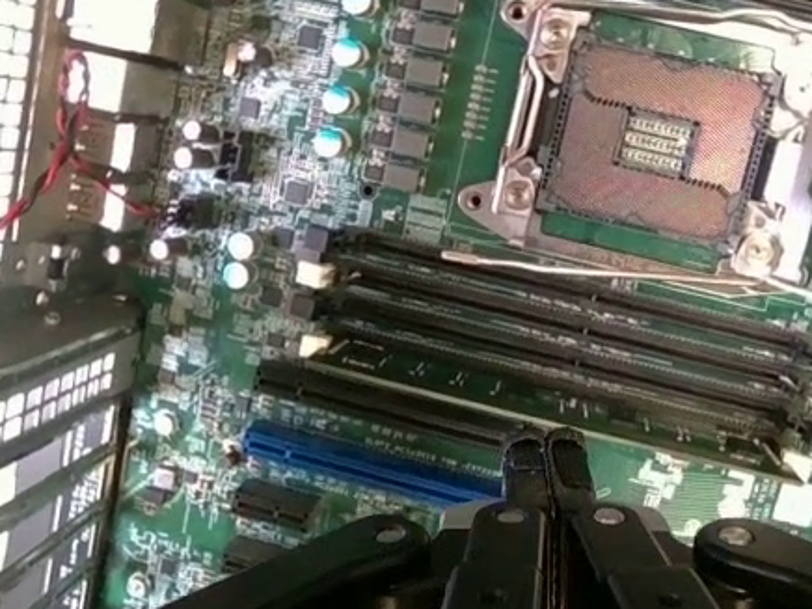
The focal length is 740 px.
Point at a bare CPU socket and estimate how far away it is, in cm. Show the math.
Position in the image: (650, 136)
Edge pixels: (556, 120), (754, 163)
Apparent span = √((754 − 556)² + (163 − 120)²) = 203 px
Real span ≈ 5.7 cm
Depth = focal length × real span / apparent span = 740 × 5.7 / 203 = 20.8 cm
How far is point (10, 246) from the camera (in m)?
0.195
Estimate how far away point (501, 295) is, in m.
0.219
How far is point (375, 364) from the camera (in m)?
0.203
